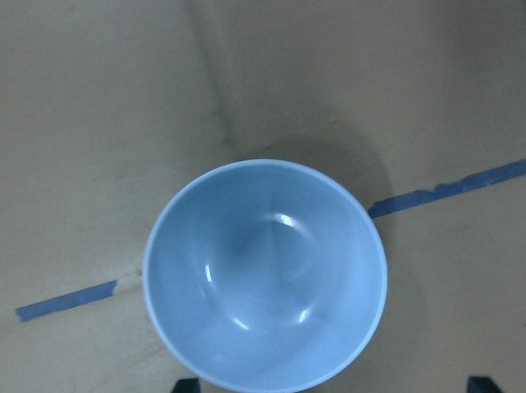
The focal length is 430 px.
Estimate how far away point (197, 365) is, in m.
0.25
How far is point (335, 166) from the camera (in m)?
0.29
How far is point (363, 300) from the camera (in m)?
0.26
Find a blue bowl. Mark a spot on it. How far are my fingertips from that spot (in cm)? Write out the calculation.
Where the fingertips would meet: at (336, 381), depth: about 16.0 cm
Blue bowl: at (265, 270), depth: about 28.8 cm
Ahead = object depth - fingertip depth = 28.8 - 16.0 = 12.8 cm
Right of the fingertips: about -3.7 cm
Down from the fingertips: about -2.7 cm
Total distance = sqrt(ahead^2 + right^2 + down^2) = sqrt(12.8^2 + (-3.7)^2 + (-2.7)^2) = 13.6 cm
